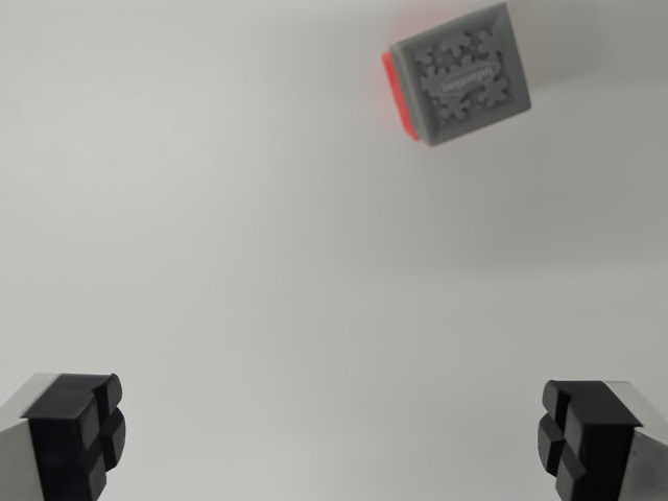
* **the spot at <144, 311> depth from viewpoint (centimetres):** 43
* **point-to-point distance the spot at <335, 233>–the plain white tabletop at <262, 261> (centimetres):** 6
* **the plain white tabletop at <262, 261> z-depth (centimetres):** 42
